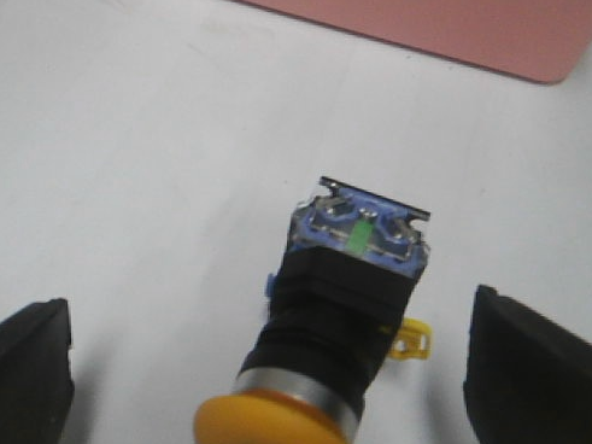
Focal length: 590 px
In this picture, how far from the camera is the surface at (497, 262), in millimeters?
189mm
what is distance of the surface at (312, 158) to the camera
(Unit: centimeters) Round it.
21cm
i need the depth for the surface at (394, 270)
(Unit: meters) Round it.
0.15m
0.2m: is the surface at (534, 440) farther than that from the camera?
Nope
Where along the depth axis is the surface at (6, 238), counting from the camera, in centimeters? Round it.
17cm
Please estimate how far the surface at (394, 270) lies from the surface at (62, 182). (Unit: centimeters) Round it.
11cm
